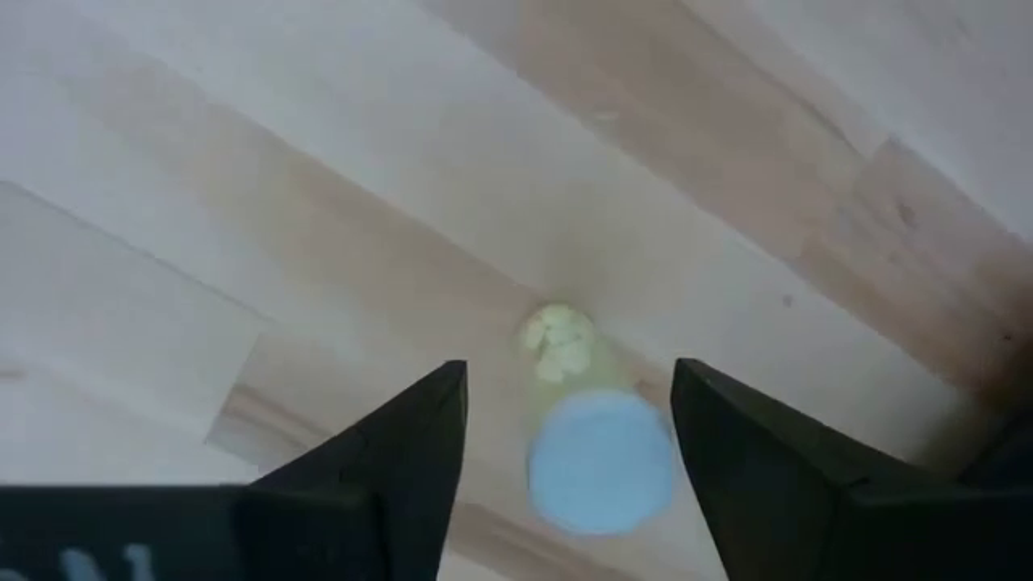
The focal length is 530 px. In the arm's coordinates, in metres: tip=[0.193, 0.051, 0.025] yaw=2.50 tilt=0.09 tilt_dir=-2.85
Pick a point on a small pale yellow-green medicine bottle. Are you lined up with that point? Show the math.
Small pale yellow-green medicine bottle: at (589, 444)
Going straight down, the gripper lands at: (574, 382)
Gap right in the picture ≈ 0.000 m
Gap up in the picture ≈ -0.002 m
Picture right, in the arm's axes = (cos(yaw), sin(yaw)) = (cos(2.50), sin(2.50)) = (-0.801, 0.598)
Picture up, in the arm's axes = (-sin(yaw), cos(yaw)) = (-0.598, -0.801)
Move = gap right × picture right + gap up × picture up = 0.000 × (-0.801, 0.598) + (-0.002) × (-0.598, -0.801) = (0.001, 0.002) m
Goal = tip + move = (0.193, 0.051) + (0.001, 0.002) = (0.194, 0.053) m
Distance to move = √(0.001² + 0.002²) = 0.002 m
Lined up (within 0.02 m)? 0.002 < 0.02, so yes
